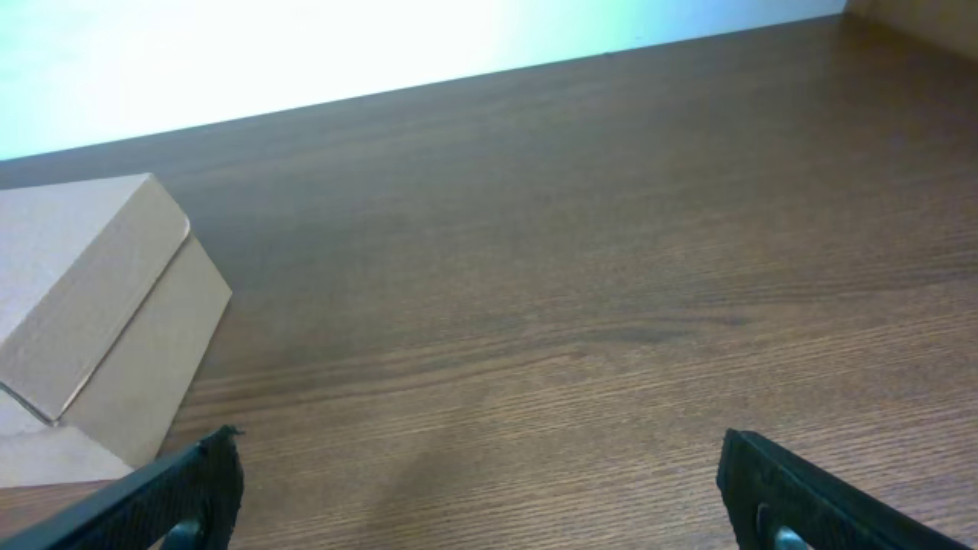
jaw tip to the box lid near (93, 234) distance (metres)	0.242
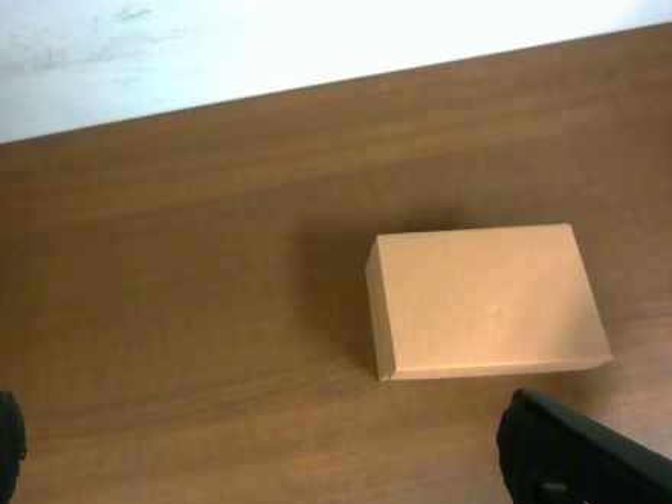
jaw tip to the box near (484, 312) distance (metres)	0.424
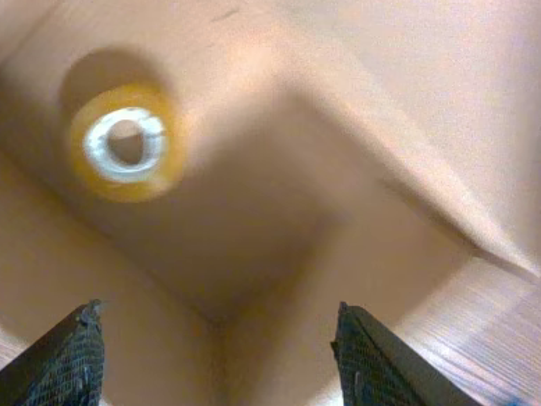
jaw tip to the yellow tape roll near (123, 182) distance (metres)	0.137
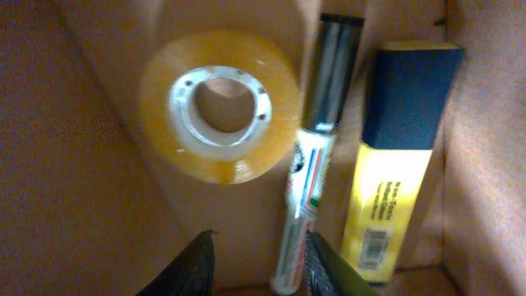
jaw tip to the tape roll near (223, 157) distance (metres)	0.035
